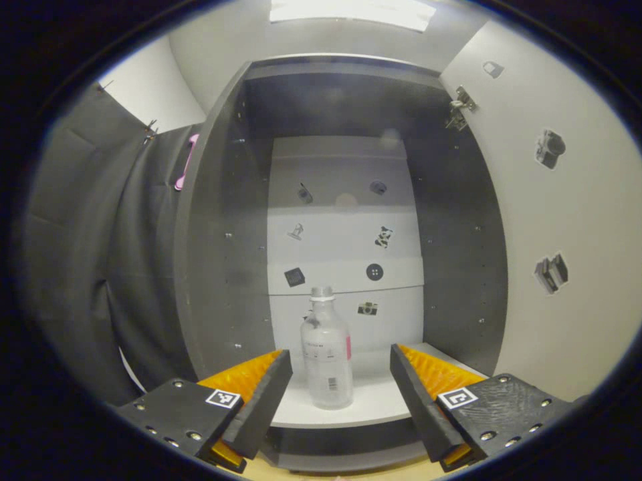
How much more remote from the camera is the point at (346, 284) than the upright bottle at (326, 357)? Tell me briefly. The point at (346, 284) sits 25.5 centimetres further back.
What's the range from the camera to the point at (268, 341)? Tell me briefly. The depth is 41.2 centimetres.
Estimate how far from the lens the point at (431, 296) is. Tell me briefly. Roughly 43.7 centimetres.
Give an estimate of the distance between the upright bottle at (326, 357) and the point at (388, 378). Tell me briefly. About 18.2 centimetres.
